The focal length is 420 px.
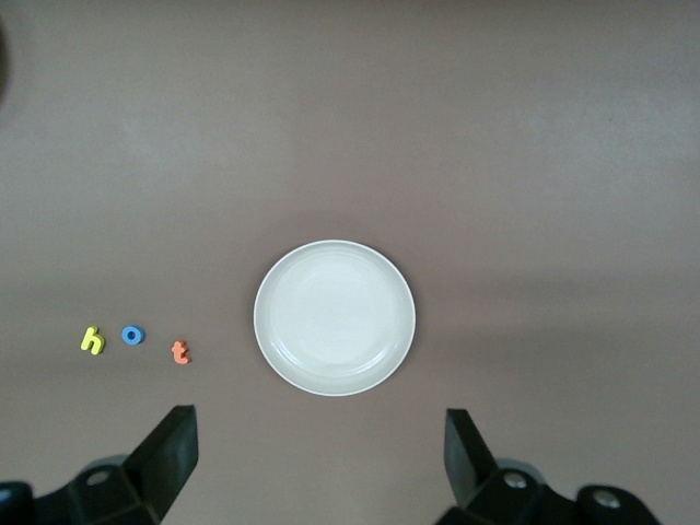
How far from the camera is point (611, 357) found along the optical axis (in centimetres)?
54.3

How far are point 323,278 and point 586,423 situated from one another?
0.400m

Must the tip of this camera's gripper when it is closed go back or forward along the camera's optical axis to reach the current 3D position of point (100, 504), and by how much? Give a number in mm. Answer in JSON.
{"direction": "back", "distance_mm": 68}

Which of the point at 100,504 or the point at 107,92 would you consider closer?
the point at 100,504

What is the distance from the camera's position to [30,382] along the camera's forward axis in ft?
1.851

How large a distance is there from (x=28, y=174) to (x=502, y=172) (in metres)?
0.582

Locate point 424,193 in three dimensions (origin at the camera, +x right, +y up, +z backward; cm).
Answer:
(8.8, 8.7, -51.5)

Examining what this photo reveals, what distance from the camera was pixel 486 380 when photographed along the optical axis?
21.70 inches

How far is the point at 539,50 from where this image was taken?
0.486 meters

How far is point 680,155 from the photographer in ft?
1.647

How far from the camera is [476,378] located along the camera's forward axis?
0.551 metres

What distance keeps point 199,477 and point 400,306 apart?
36.9 centimetres

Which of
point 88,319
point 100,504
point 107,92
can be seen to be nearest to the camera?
point 100,504

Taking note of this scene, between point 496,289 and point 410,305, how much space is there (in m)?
0.112

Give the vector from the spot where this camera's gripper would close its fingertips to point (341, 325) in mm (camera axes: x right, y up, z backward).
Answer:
(-3, -18, -377)

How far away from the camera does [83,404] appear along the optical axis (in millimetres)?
568

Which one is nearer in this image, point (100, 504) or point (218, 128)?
point (100, 504)

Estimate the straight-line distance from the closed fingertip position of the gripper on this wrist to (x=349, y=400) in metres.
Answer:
0.414

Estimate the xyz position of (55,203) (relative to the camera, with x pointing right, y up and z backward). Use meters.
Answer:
(-0.373, 0.076, -0.525)

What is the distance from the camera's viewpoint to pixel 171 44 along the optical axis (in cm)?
49.3

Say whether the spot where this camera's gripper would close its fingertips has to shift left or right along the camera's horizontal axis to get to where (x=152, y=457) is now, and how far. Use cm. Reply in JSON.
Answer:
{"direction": "left", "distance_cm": 4.5}

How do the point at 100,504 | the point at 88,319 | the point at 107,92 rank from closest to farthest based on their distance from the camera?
the point at 100,504, the point at 107,92, the point at 88,319

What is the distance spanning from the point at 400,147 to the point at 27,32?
1.503 feet

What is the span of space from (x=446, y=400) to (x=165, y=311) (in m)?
0.385

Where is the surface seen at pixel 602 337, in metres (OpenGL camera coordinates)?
(0.320, -0.094, -0.539)

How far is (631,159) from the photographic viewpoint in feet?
1.653
